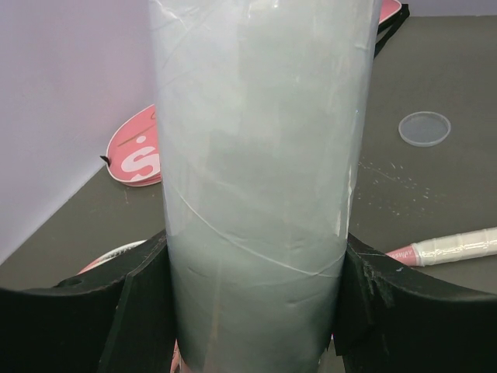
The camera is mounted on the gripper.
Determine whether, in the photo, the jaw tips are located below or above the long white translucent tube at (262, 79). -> below
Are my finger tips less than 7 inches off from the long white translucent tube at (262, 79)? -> yes
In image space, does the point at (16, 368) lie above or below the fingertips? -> below
